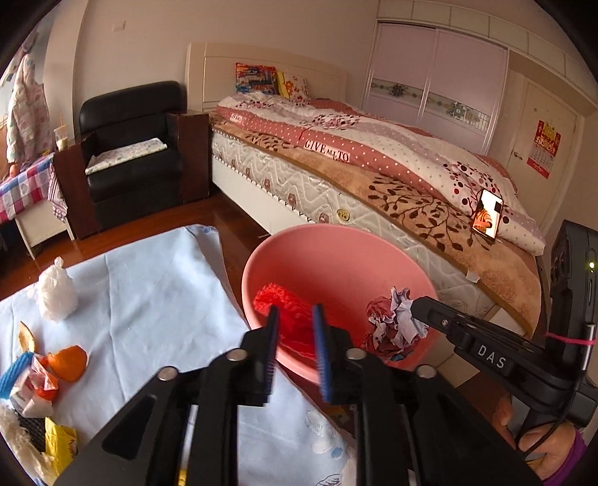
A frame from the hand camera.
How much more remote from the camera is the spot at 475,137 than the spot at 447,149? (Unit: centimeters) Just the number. 107
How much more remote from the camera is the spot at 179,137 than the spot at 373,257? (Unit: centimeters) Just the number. 68
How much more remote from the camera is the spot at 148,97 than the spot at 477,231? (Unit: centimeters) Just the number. 64
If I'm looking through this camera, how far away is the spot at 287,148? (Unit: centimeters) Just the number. 74
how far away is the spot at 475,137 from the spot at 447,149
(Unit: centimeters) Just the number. 198
